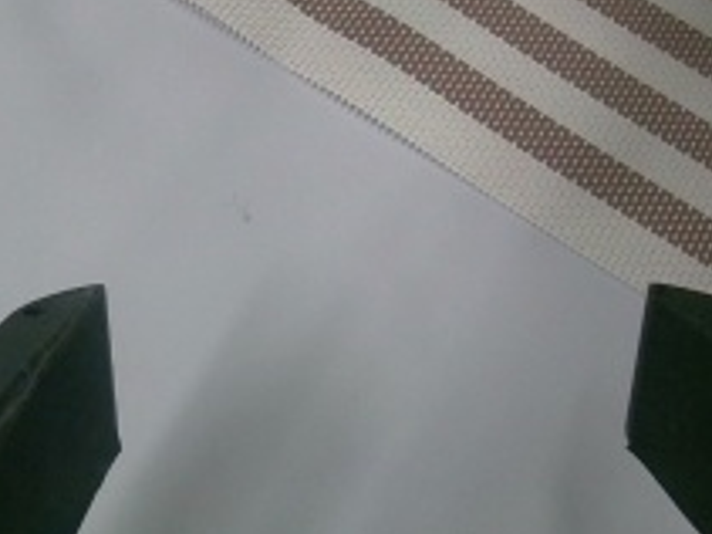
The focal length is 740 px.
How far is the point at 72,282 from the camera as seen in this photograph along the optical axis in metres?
0.143

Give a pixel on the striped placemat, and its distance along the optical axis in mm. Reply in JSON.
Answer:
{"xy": [679, 96], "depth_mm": 182}

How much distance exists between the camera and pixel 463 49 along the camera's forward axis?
0.175 metres

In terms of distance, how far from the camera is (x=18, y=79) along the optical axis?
155 mm

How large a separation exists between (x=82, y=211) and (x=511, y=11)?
0.111 meters

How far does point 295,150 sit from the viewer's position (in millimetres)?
160

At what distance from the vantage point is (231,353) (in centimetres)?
14.4

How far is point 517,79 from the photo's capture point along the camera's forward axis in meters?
0.176

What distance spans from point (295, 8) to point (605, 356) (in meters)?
0.104

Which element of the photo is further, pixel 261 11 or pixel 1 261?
pixel 261 11

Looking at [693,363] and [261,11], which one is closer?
[693,363]

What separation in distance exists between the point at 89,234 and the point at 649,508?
0.411 feet

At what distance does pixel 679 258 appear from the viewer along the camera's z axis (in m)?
0.168

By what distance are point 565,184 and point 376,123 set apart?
0.146ft

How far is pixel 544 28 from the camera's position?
0.595 feet

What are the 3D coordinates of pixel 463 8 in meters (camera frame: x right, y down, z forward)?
(0.025, -0.062, 0.179)

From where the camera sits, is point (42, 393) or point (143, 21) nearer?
point (42, 393)

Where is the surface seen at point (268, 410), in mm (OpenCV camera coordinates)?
(-17, 28, 142)
